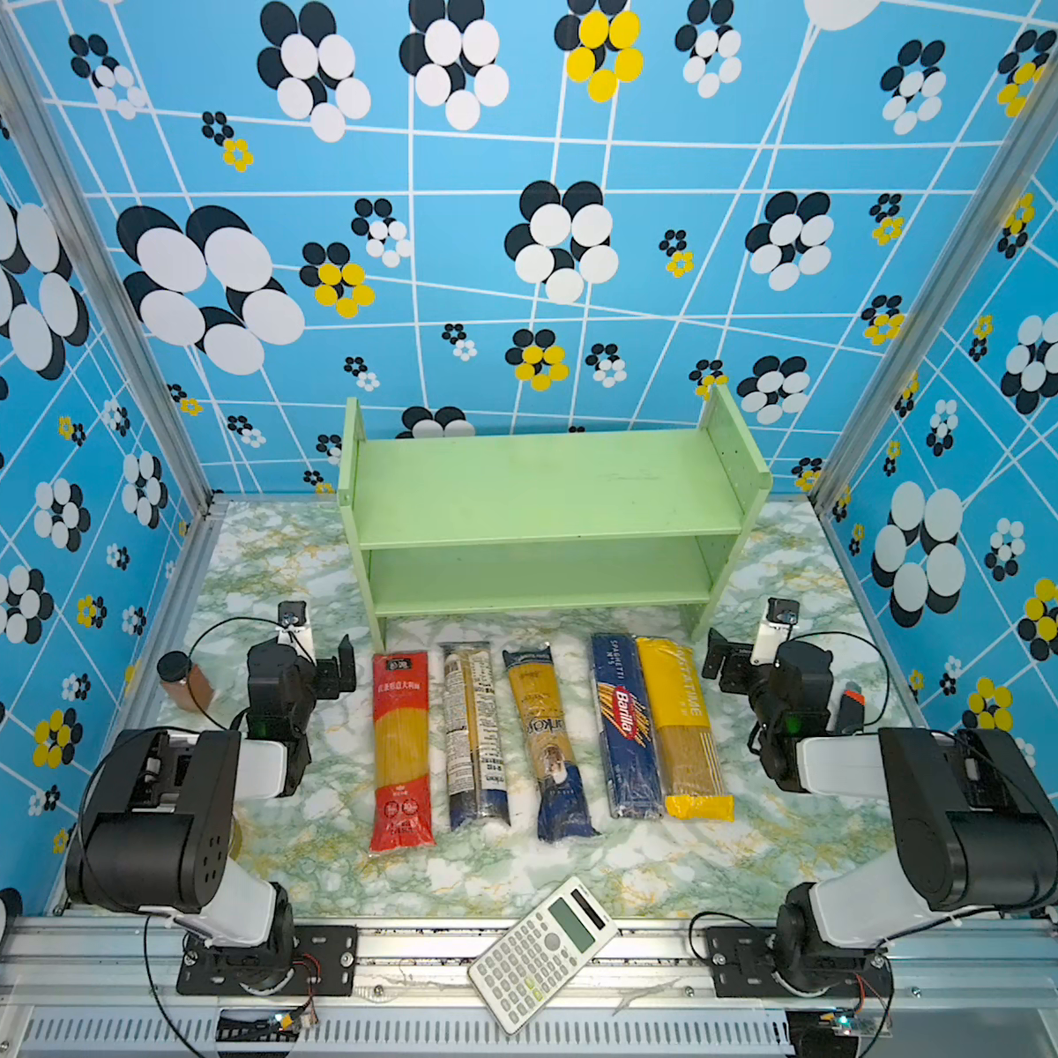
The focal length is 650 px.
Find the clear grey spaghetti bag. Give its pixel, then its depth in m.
(476, 771), 0.864 m
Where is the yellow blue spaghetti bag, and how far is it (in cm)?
(562, 808), 82.6 cm
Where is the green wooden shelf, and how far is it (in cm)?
(438, 525), 80.1 cm
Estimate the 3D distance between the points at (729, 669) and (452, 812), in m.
0.411
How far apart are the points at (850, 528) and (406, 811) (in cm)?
93.5
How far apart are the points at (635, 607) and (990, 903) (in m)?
0.637
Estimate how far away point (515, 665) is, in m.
0.974
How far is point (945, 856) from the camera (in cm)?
44.8
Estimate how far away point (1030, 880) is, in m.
0.443
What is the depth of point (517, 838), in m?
0.843
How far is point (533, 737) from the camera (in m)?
0.899
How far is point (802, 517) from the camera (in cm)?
119.7
